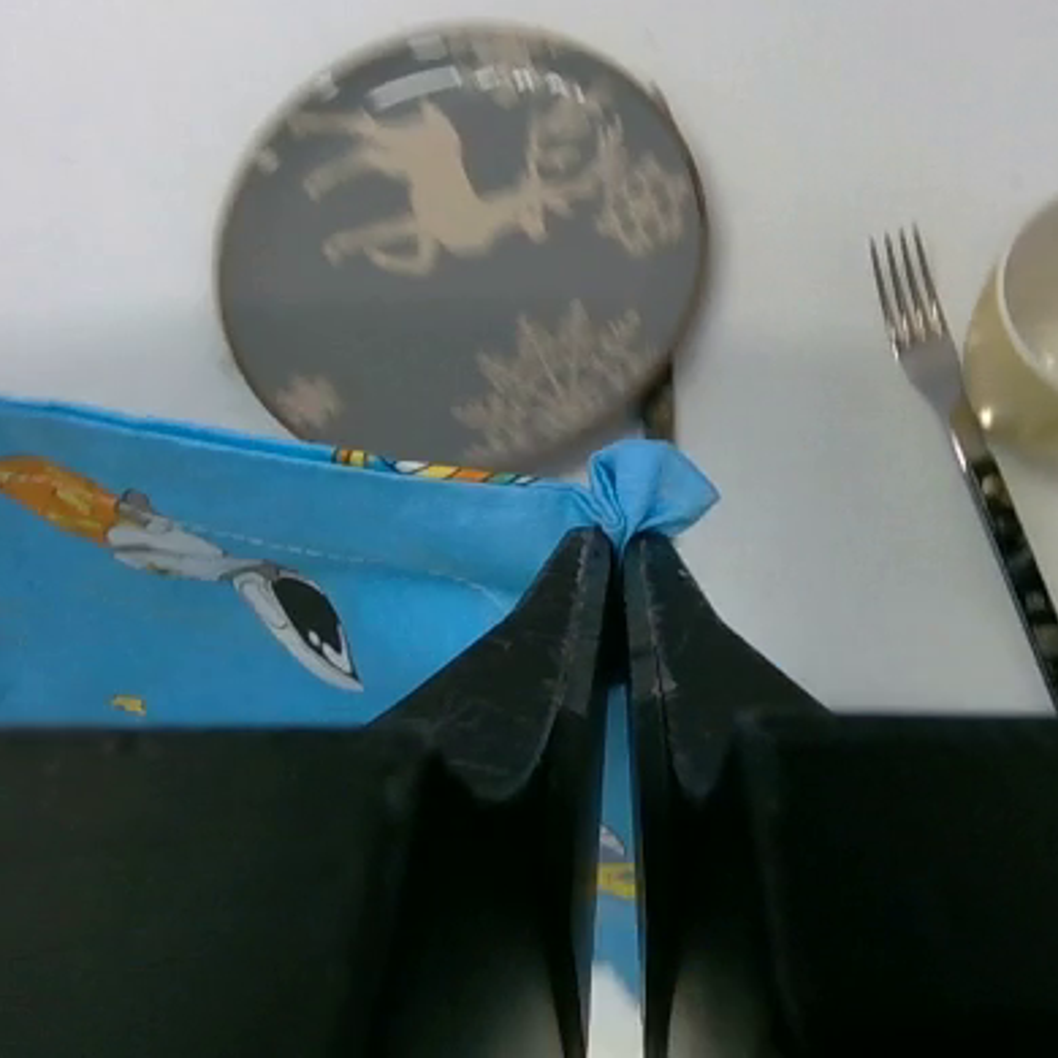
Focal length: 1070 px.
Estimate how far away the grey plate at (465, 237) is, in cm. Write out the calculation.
True span ≈ 21.0 cm
Edges: (235, 197), (697, 290)
Span in the image = √((697 − 235)² + (290 − 197)²) = 471 px
Depth = focal length × true span ÷ span in the image = 1070 × 21.0 ÷ 471 = 47.7 cm
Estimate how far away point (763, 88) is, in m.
0.490
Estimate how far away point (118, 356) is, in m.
0.479
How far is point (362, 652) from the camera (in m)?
0.193
